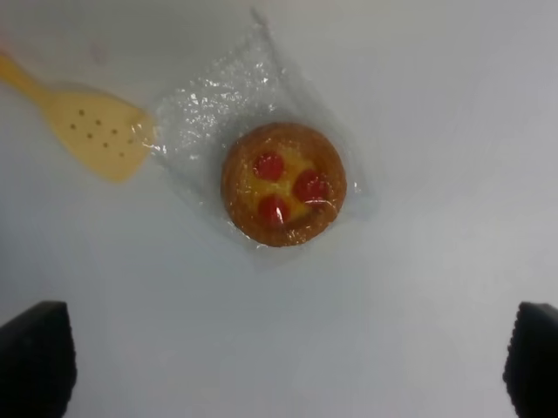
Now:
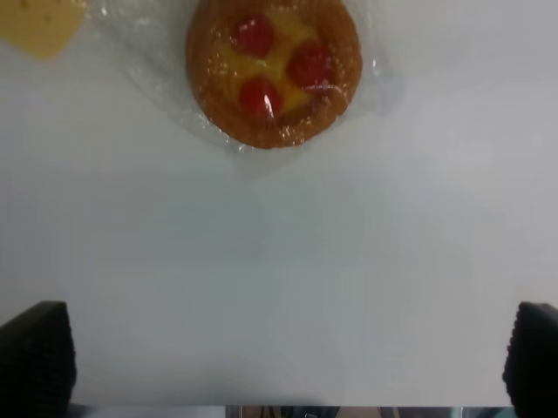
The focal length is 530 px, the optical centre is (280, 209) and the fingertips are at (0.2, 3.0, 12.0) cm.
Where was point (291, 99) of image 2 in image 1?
[295, 210]
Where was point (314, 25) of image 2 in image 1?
[312, 159]
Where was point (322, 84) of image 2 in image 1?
[317, 199]
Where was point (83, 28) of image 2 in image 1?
[147, 161]
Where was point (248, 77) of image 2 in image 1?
[264, 195]
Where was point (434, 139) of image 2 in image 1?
[405, 239]
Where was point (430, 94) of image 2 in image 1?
[399, 206]
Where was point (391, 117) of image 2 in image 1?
[370, 223]
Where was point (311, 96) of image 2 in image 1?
[310, 208]
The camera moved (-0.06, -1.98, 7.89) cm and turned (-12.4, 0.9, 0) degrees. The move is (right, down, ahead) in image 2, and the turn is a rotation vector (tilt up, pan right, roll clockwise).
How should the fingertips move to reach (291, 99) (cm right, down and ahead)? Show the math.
Match in image 1: (295, 210)
Lens distortion: small
With the camera's turn undone = (295, 210) rotated by (12.4, -0.9, 0) degrees = (287, 94)
Parallax in y = 94 - 99 = -5 px, too small to triangulate
Estimated depth: about 21.8 cm
Right of the camera = (x - centre x) * depth / focal length = (291 - 280) * 21.8 / 530 = 0.5 cm
Down from the camera = (y - centre y) * depth / focal length = (99 - 209) * 21.8 / 530 = -4.5 cm
From the fingertips = (right, down, depth) - fingertips = (0.5, -4.5, 21.8) - (0.2, 3.0, 12.0) = (0.3, -7.5, 9.8) cm
Between the fingers? no
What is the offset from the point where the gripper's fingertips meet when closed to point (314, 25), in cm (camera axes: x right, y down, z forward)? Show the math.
Match in image 1: (312, 159)
Lens distortion: small, but the parallax is too slight for a reliable depth
Estimated depth: about 21.0 cm
Right of the camera = (x - centre x) * depth / focal length = (314 - 280) * 21.0 / 530 = 1.3 cm
Down from the camera = (y - centre y) * depth / focal length = (25 - 209) * 21.0 / 530 = -7.3 cm
From the fingertips = (right, down, depth) - fingertips = (1.3, -7.3, 21.0) - (0.2, 3.0, 12.0) = (1.1, -10.3, 9.0) cm
Between the fingers? no
